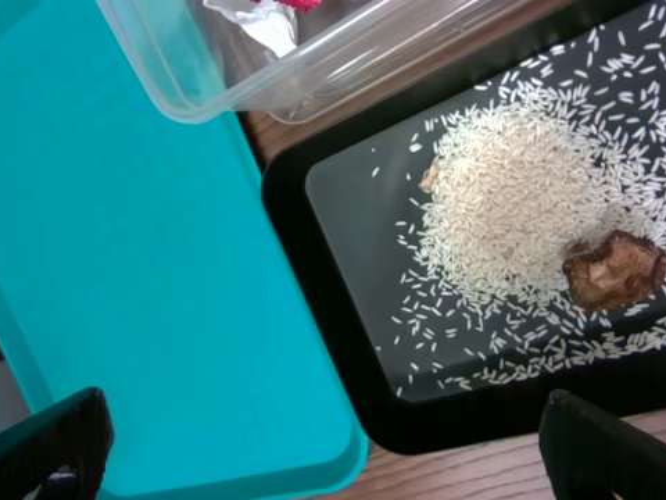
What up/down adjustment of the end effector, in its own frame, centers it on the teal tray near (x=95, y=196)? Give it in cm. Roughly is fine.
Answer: For the arm to point straight at the teal tray near (x=95, y=196), its up/down shift in the gripper frame is 4 centimetres down.
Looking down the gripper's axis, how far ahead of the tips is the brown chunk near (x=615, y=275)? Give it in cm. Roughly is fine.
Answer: 12 centimetres along the approach axis.
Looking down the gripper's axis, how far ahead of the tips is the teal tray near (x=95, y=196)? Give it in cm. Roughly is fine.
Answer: 26 centimetres along the approach axis.
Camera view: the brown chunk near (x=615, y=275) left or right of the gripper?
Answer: The brown chunk near (x=615, y=275)? right.
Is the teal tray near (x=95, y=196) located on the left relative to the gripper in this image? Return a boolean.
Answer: True
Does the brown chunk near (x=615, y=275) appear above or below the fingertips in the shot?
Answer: The brown chunk near (x=615, y=275) appears above the fingertips in the shot.
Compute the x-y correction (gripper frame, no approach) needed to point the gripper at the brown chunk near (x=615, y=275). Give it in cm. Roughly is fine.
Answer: You'd move 14 centimetres to the right and 3 centimetres down.
